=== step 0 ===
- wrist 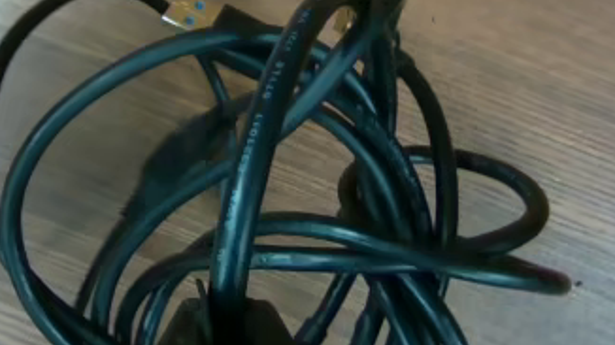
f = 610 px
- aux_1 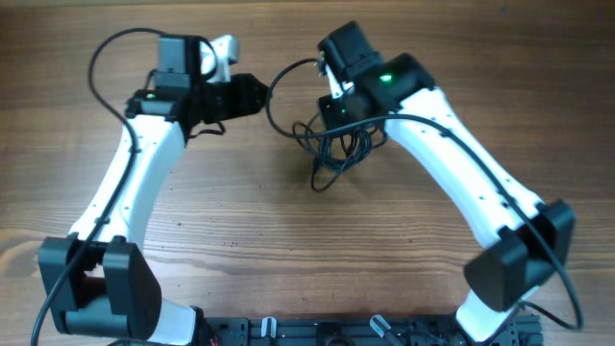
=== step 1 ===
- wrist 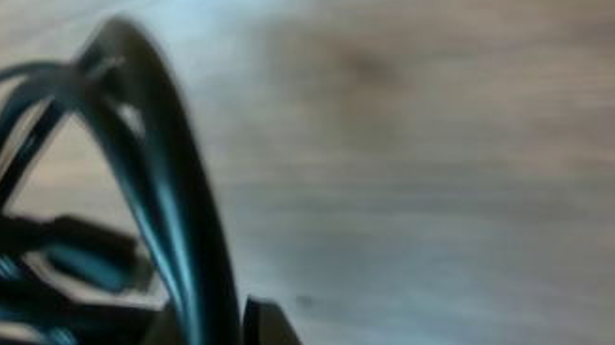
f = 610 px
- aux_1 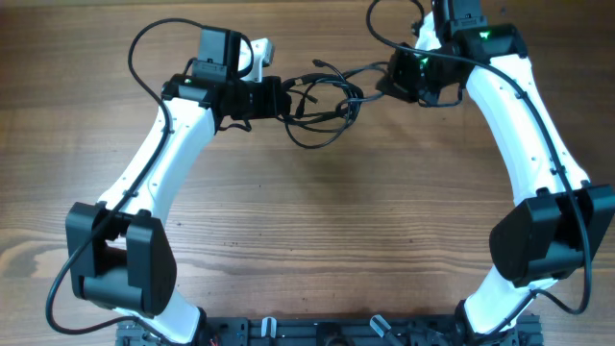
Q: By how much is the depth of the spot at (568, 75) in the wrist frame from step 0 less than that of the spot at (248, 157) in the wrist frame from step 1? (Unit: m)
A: 0.044
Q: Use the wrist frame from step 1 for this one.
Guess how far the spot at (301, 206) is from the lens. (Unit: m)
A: 0.314
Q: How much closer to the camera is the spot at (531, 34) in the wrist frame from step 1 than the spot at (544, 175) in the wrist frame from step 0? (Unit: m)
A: 0.044
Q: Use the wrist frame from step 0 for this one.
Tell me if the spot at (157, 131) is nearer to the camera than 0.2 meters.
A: no
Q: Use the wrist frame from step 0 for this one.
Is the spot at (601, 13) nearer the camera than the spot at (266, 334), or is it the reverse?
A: spot at (266, 334)
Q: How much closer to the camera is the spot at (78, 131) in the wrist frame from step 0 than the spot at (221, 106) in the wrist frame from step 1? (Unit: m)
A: 0.048
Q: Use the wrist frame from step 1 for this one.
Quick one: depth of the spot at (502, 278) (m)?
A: 0.280
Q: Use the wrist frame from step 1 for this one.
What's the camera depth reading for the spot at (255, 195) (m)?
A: 0.325
